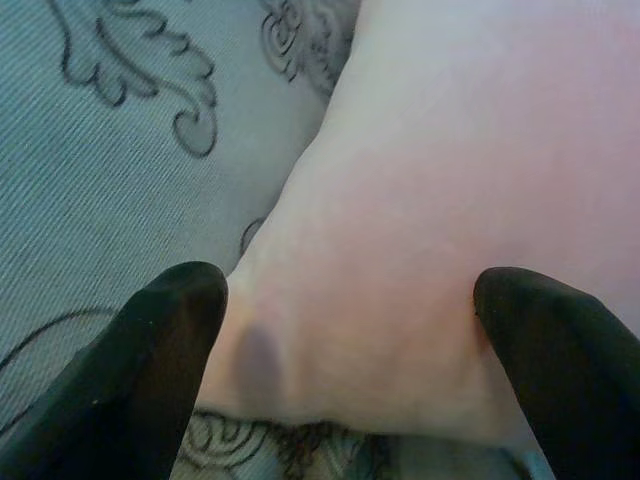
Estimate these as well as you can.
> What's the depth of the pillow at (x=450, y=200) in this frame? Use cm. If something is missing from the image, reply "n/a".
11.7
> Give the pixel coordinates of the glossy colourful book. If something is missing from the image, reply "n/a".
n/a
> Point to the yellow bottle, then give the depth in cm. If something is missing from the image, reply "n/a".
n/a
